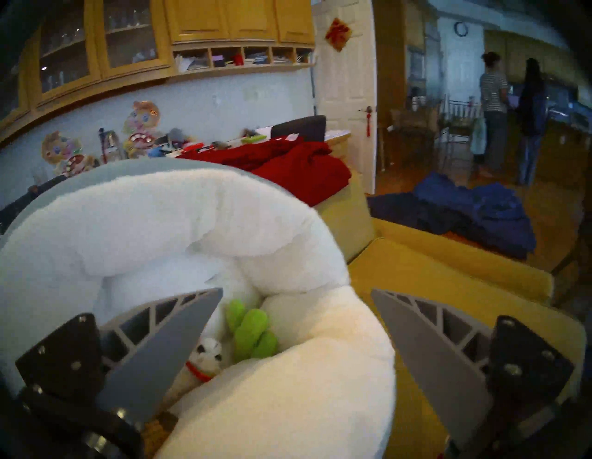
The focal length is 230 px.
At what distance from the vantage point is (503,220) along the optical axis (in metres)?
1.695

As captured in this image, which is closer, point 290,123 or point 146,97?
point 290,123

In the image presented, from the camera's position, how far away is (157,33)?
3.421 feet

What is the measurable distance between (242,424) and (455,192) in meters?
2.721

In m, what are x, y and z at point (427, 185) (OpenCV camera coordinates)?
(1.460, -0.497, 2.400)

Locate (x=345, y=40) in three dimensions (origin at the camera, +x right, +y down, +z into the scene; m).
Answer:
(0.469, -1.801, 1.886)

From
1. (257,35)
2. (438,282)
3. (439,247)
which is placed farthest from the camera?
(257,35)

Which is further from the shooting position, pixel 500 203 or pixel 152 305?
pixel 500 203

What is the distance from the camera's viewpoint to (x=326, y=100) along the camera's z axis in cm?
236.8

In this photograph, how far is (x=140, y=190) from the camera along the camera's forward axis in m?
0.182

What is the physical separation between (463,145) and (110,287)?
13.359 ft

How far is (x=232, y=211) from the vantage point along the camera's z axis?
0.839 ft

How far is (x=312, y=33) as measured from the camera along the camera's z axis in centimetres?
179.8

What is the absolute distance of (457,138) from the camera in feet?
9.570

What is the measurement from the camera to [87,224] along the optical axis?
152 millimetres

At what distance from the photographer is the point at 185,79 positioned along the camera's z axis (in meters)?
1.423

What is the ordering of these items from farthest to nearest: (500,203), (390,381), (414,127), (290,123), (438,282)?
(414,127) → (500,203) → (290,123) → (438,282) → (390,381)

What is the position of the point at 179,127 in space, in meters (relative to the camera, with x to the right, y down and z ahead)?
(-0.888, -0.781, 1.597)

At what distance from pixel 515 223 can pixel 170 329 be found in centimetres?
250.2

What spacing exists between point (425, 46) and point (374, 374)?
4.362 meters

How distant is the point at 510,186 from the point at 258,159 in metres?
3.259

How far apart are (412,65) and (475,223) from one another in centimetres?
241.0
